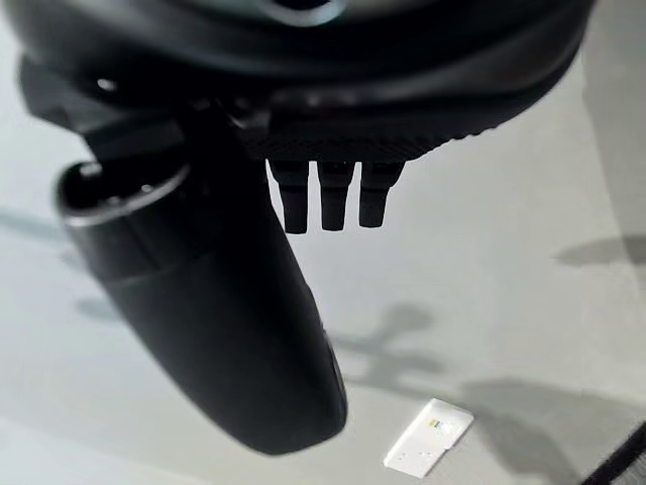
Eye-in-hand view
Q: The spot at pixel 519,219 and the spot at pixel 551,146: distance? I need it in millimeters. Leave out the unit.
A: 86
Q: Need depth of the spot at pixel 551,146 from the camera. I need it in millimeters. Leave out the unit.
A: 340
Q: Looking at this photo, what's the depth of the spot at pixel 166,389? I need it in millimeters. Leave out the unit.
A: 456
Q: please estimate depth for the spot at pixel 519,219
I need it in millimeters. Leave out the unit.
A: 370
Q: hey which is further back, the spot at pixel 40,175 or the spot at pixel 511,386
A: spot at pixel 511,386
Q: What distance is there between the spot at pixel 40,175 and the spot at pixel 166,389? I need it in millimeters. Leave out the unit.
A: 327
